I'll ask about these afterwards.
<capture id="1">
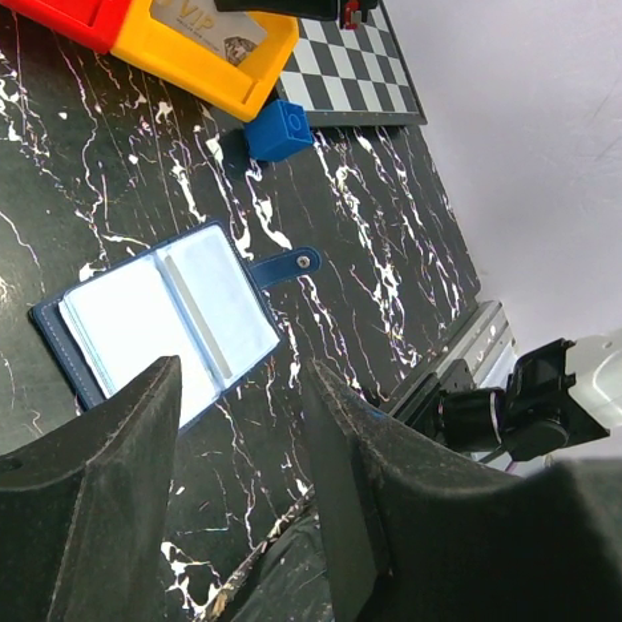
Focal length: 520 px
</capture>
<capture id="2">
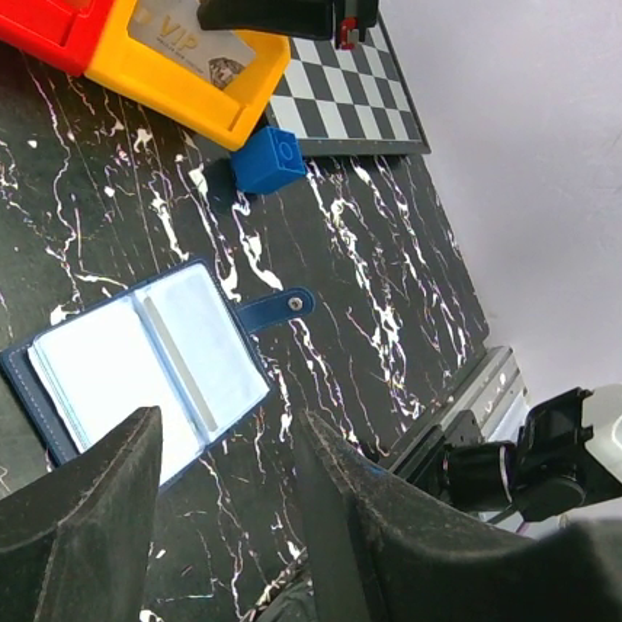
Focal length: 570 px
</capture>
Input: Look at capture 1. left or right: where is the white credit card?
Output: left
